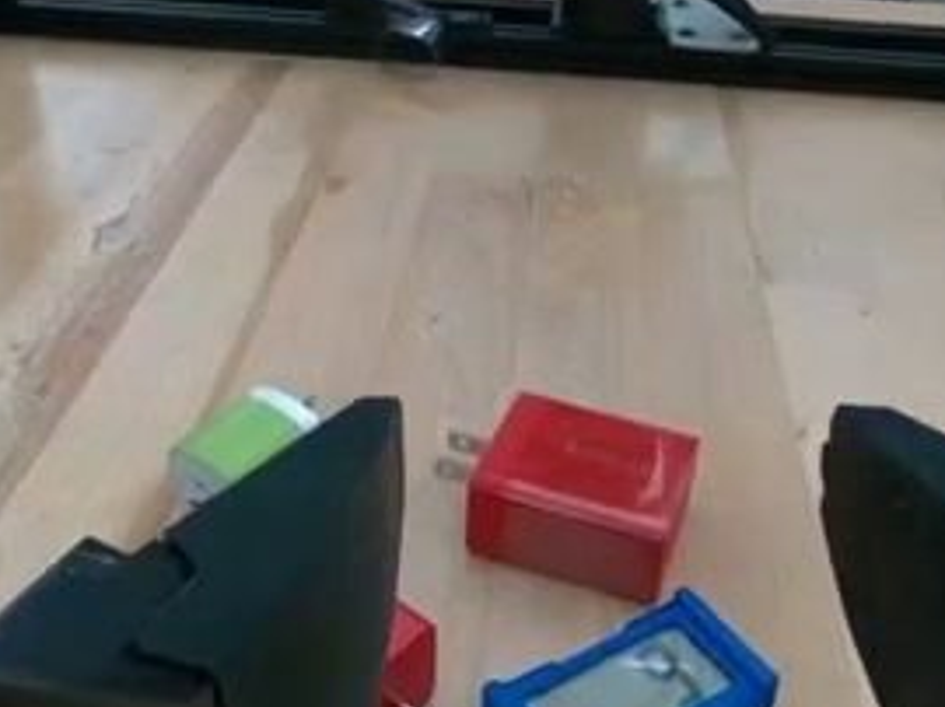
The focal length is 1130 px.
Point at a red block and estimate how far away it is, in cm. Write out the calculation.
Position in the image: (582, 481)
Edges: (482, 465), (680, 523)
Apparent size = √((680 - 482)² + (523 - 465)²) = 206 px
True size ≈ 5.5 cm
Depth = focal length · true size / apparent size = 1130 · 5.5 / 206 = 30.2 cm
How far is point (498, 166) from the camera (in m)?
0.53
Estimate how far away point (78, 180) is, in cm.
50.0
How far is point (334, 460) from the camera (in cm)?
8.9
